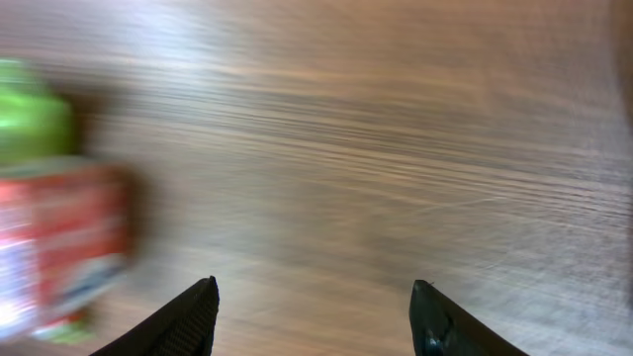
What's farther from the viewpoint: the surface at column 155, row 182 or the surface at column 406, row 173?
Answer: surface at column 155, row 182
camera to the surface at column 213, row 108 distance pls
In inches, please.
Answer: 5.5
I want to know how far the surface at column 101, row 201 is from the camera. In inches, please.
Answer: 5.8
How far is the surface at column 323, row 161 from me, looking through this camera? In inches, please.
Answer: 5.3
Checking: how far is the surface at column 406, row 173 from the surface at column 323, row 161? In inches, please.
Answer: 1.3
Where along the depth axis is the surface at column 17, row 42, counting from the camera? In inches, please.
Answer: 5.9
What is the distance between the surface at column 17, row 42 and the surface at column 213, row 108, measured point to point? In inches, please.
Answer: 4.0
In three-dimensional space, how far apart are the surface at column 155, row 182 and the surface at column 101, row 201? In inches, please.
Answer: 1.0
